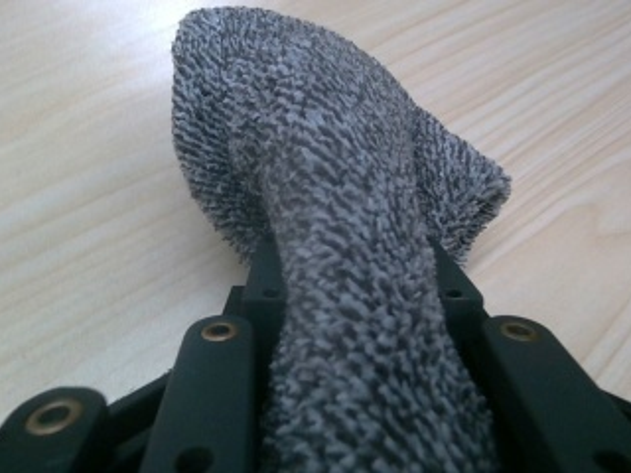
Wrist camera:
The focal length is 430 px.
depth reading for the surface at 56,371 (millimetres)	118
viewer distance to the surface at 448,176 (millimetres)	121
est. distance the surface at 448,176 to the surface at 399,359 (millimetres)	73
camera depth of the surface at 71,121 (millimetres)	158
closer to viewer the surface at 152,131 vs the surface at 472,239	surface at 472,239
distance camera to the surface at 399,359 (millimetres)	61
depth of the surface at 79,91 (millimetres)	165
distance between the surface at 472,239 and the surface at 56,371 (millimetres)	127
